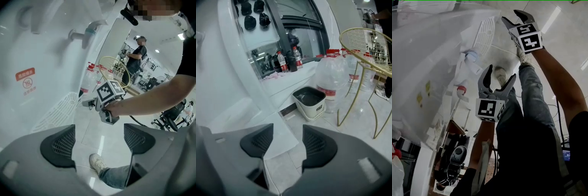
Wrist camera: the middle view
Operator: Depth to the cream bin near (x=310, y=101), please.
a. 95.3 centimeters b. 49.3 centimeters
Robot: b
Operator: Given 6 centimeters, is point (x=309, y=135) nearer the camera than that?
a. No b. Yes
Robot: a
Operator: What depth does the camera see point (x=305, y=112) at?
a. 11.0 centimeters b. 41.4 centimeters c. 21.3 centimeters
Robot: b
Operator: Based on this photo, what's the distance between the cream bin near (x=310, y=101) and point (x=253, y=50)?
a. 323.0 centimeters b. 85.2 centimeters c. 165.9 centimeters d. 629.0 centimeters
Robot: b
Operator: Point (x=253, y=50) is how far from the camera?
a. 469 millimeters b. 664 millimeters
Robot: a
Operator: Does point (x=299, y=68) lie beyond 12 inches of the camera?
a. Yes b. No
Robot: a
